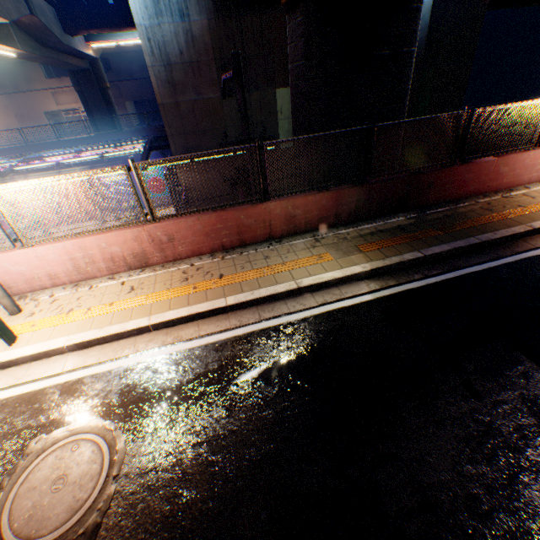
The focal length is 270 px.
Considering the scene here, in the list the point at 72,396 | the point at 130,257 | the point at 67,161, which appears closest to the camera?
the point at 72,396

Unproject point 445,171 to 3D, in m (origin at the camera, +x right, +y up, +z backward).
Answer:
(4.51, 2.53, -6.95)

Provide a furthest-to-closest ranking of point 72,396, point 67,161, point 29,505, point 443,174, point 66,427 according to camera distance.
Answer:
point 67,161, point 443,174, point 72,396, point 66,427, point 29,505

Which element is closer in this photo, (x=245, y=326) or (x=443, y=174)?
(x=245, y=326)

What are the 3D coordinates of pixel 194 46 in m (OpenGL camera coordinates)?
(-3.61, 10.68, -12.92)

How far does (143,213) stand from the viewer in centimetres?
554

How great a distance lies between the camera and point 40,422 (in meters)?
3.65

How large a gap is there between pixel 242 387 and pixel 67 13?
92.6ft

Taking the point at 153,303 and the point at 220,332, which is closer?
the point at 220,332

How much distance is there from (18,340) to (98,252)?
2.06 metres

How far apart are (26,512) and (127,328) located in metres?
2.40

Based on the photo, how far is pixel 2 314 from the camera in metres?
5.41

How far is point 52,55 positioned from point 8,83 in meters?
24.9

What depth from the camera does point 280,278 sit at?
545 cm

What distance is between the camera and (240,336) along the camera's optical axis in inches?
179

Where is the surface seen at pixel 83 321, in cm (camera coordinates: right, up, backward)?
(-341, -95, -495)

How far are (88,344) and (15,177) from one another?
28.4 metres

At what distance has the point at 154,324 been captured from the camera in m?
4.75

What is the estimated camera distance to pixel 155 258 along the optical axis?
6.19 m

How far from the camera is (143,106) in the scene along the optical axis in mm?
45812

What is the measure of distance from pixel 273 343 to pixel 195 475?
1957 millimetres

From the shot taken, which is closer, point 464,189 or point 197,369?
point 197,369

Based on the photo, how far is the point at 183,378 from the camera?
399cm
